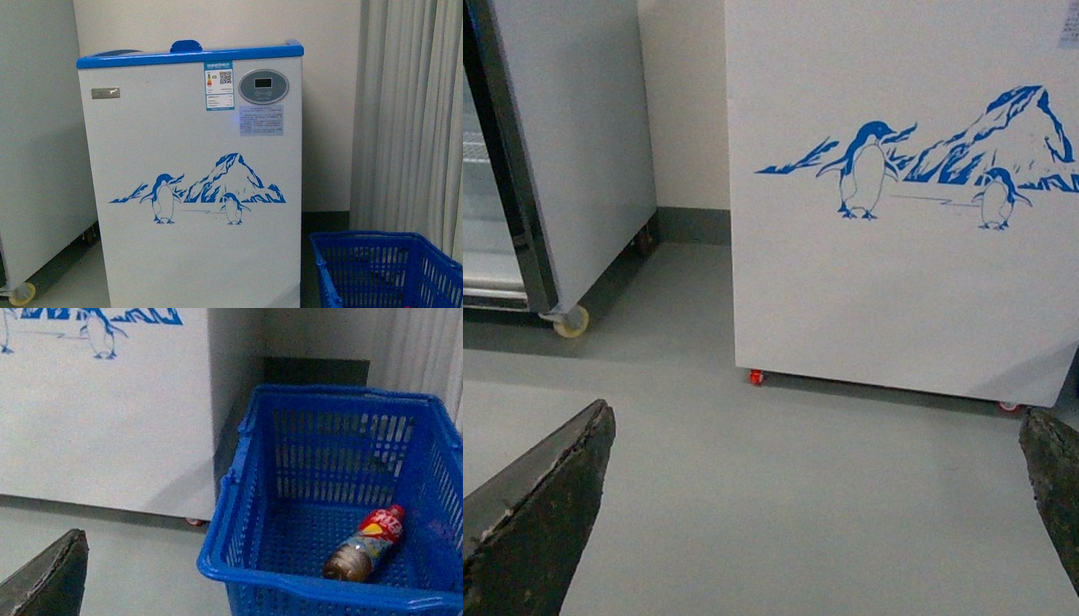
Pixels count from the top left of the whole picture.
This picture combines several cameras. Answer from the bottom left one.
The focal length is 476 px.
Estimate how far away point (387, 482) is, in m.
0.862
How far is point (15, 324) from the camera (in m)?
0.667
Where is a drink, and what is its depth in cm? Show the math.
Pixel: (366, 542)
Edges: (353, 534), (382, 557)
Apparent size = sqrt((382 - 353)^2 + (557 - 534)^2) = 37 px
Real size ≈ 5.6 cm
Depth = focal length * real size / apparent size = 476 * 5.6 / 37 = 72.0 cm
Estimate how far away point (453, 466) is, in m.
0.607
